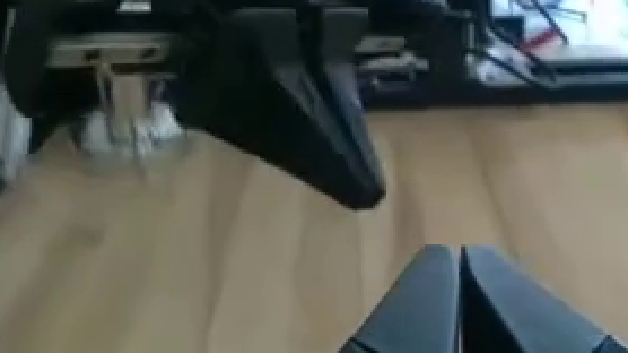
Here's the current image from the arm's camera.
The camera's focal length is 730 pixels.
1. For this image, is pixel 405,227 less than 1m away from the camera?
yep
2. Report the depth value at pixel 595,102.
about 67.9cm
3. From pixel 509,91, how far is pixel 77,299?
about 42.4cm
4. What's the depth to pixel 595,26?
about 339.2cm
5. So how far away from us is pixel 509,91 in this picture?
about 68.5cm
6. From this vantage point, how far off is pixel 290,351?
about 40.6cm
